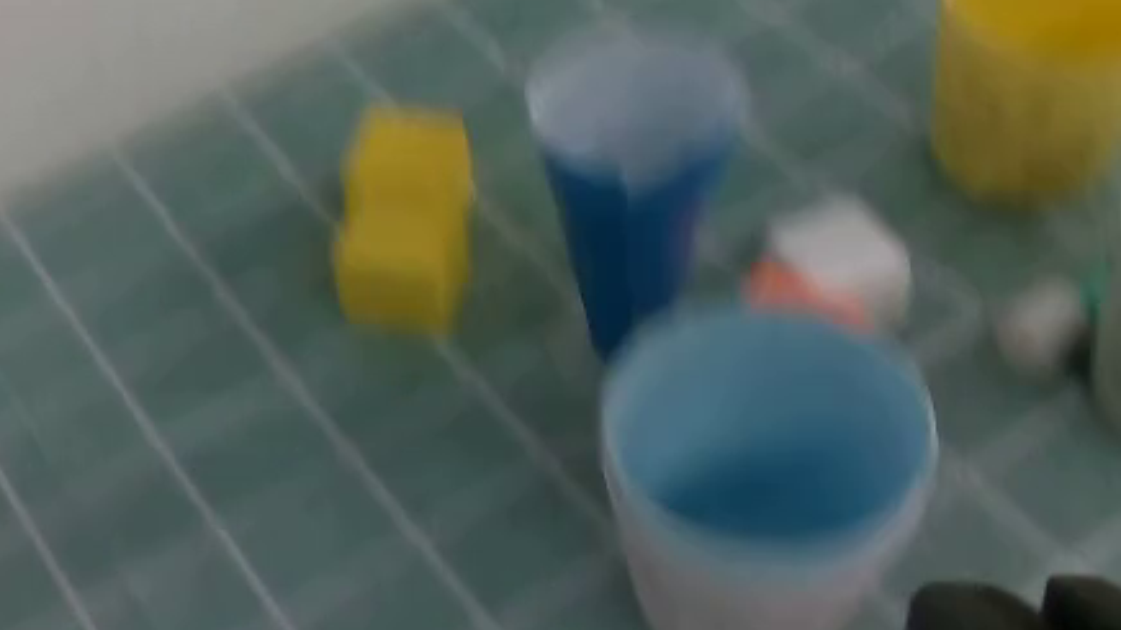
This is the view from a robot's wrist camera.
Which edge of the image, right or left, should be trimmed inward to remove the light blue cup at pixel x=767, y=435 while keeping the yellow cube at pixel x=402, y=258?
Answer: right
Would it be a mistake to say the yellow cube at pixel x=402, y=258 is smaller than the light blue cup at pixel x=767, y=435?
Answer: no
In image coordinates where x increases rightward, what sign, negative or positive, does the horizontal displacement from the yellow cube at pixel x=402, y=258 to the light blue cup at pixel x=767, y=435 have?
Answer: positive
